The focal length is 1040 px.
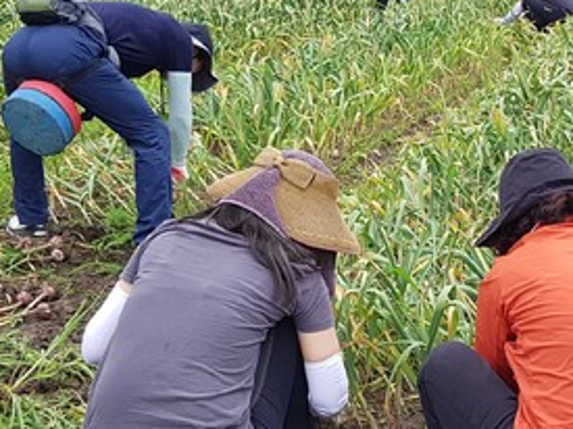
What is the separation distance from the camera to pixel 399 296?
3188mm

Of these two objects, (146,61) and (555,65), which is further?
(555,65)

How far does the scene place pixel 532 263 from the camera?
2264 mm

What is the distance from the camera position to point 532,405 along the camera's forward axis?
2187 millimetres

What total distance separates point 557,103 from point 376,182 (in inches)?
58.7

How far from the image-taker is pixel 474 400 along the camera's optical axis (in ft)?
7.77

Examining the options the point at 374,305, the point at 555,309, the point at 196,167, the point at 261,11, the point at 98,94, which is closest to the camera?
the point at 555,309

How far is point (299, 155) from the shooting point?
8.54ft

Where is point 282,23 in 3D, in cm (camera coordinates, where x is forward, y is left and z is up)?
(941, 3, 171)

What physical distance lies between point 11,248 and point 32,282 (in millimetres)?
416

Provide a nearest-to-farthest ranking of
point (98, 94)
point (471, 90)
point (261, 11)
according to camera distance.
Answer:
point (98, 94) → point (471, 90) → point (261, 11)

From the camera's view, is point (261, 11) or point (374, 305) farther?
point (261, 11)

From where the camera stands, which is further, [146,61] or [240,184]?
[146,61]

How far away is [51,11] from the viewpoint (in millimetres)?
4400

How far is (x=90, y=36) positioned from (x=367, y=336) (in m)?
1.99

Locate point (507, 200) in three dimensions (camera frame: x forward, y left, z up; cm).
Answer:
(239, -51, 3)

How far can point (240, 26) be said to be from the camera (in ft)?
30.1

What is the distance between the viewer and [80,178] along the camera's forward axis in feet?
18.3

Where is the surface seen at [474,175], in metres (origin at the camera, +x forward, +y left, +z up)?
(4.66, -0.84, 0.17)

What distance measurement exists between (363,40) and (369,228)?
4.49m

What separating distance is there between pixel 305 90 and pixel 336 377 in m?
3.90

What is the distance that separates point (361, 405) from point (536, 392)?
1035mm

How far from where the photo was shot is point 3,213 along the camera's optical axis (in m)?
5.43
